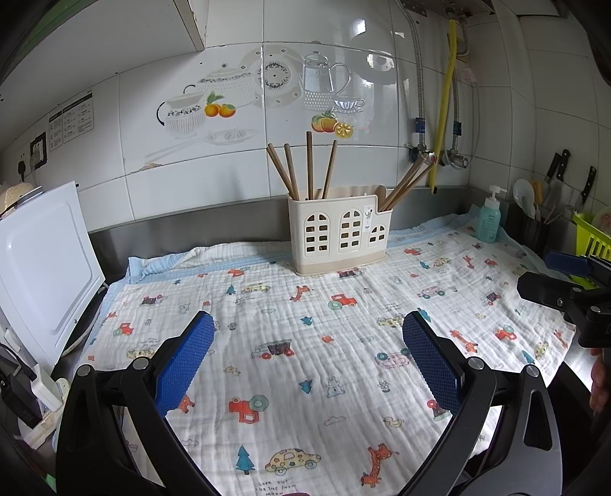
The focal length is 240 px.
far object pixel 228,187 vs the cartoon-print cloth at 306,305:
Pixel 228,187.
camera range gap pixel 183,281 over pixel 289,335:
110 mm.
pixel 436,191 camera distance:
604 mm.
